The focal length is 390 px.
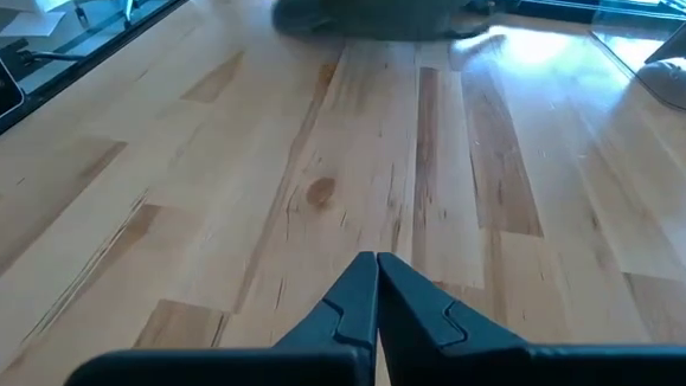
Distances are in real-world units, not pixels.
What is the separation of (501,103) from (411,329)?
1.177ft

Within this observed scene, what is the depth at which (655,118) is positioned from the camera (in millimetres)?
378

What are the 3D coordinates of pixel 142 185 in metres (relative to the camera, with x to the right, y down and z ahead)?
(-0.136, -0.005, 0.263)

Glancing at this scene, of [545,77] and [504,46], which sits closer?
[545,77]

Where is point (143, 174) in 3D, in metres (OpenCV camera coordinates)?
(-0.140, -0.013, 0.271)

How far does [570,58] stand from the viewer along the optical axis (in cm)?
47.1

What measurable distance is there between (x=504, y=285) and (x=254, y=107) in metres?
0.247

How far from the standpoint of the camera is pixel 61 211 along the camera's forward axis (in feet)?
0.792

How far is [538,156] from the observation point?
1.046ft

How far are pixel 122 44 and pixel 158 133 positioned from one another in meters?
0.178

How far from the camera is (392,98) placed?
37.0 cm

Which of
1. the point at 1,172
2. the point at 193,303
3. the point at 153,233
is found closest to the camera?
the point at 193,303

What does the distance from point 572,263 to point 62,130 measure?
1.246 ft

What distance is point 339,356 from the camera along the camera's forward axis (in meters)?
0.035

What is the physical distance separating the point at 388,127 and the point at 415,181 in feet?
0.234

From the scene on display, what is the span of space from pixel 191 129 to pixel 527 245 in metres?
0.265

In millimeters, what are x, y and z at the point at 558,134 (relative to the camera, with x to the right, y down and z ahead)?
(195, -53, 347)

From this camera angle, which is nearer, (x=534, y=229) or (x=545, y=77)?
(x=534, y=229)

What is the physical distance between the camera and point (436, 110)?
0.361m

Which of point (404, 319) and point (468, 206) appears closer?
point (404, 319)

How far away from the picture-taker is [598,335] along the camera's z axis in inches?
8.02

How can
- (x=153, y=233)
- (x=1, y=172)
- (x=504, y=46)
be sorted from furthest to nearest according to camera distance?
(x=504, y=46)
(x=1, y=172)
(x=153, y=233)

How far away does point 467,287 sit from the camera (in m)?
0.221
